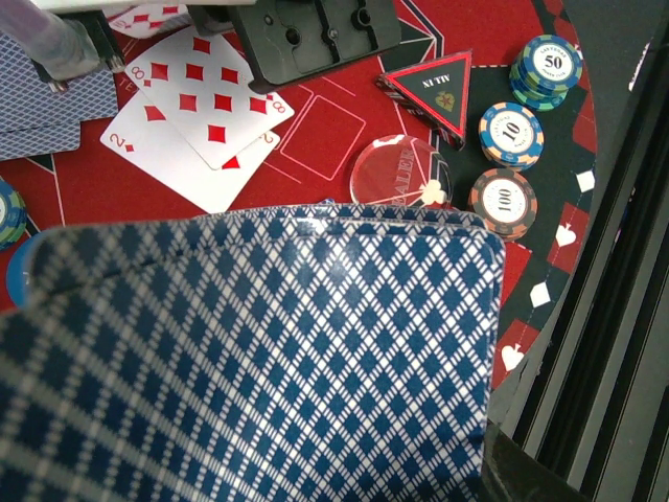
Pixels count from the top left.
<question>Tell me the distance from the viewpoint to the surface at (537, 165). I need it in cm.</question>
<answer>Roughly 26.1 cm.</answer>
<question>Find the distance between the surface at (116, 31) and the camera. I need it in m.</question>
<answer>Roughly 0.248 m.</answer>
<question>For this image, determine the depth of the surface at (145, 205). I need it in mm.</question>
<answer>Roughly 228 mm.</answer>
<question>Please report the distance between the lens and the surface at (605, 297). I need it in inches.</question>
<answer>Roughly 10.0 in.</answer>
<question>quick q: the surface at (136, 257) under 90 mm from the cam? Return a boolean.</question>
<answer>True</answer>
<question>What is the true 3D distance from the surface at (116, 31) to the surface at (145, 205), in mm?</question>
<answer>Roughly 114 mm.</answer>
